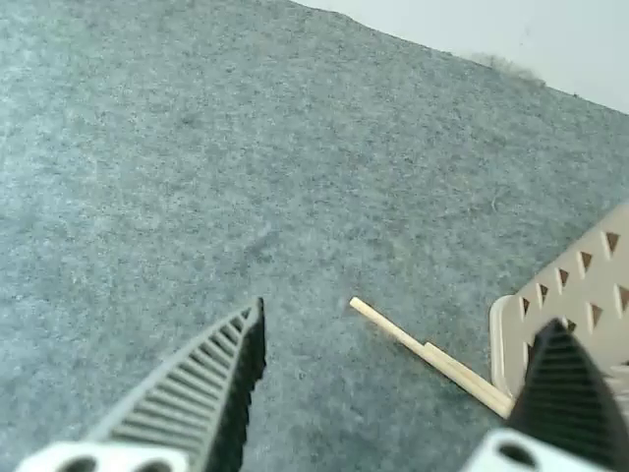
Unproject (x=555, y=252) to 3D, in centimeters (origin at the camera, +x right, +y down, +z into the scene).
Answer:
(15.1, 0.8, 27.7)

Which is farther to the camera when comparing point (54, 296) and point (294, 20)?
point (294, 20)

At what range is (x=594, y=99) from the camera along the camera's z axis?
1.254 feet

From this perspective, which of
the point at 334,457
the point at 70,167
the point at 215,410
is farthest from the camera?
the point at 70,167

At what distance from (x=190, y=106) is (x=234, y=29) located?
93mm

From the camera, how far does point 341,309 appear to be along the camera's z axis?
9.34 inches

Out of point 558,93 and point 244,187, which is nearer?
point 244,187

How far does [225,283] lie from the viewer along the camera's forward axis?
23.7cm

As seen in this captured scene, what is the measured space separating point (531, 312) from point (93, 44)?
0.340 m

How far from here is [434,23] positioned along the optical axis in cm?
40.3

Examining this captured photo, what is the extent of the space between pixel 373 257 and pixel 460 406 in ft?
0.292

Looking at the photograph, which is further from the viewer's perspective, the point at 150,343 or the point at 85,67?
the point at 85,67

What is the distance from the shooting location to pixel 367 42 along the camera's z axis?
368 millimetres

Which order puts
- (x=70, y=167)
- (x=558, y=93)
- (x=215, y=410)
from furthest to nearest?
(x=558, y=93) → (x=70, y=167) → (x=215, y=410)

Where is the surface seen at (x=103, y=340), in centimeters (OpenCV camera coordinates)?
(-10.1, 4.9, 21.5)

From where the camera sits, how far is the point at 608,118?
1.137ft

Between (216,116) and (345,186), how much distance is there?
0.102m

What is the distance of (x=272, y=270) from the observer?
244mm

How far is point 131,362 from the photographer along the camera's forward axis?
212 mm

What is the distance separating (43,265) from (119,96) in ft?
0.430

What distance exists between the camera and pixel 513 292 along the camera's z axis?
258 mm

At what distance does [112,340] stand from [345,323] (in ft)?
0.380

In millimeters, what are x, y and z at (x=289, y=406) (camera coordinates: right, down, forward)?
(-11, 79, 210)
